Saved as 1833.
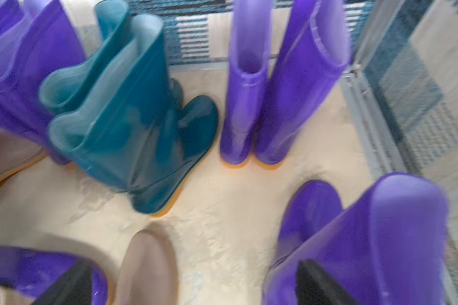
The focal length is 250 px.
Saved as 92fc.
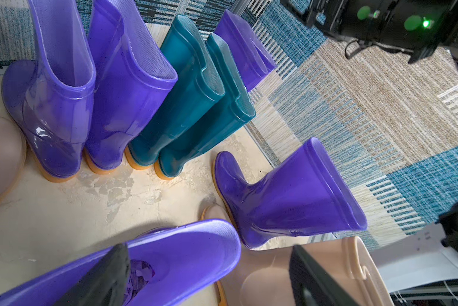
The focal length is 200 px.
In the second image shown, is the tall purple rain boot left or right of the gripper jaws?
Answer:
Right
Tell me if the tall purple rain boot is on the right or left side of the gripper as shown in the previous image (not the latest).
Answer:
Right
